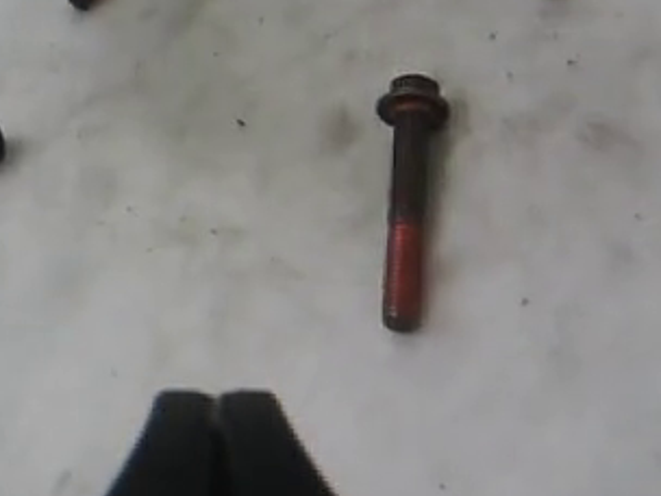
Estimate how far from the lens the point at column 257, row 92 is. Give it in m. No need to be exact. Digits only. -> 0.35
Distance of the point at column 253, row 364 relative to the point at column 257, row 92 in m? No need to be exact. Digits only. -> 0.10
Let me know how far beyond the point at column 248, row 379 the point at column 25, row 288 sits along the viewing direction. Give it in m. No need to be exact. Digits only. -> 0.05
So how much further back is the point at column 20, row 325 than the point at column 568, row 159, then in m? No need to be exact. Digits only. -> 0.05
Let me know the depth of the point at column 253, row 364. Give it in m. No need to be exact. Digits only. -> 0.30
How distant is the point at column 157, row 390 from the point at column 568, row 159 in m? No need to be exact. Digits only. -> 0.13
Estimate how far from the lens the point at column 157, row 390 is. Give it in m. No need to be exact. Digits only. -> 0.31
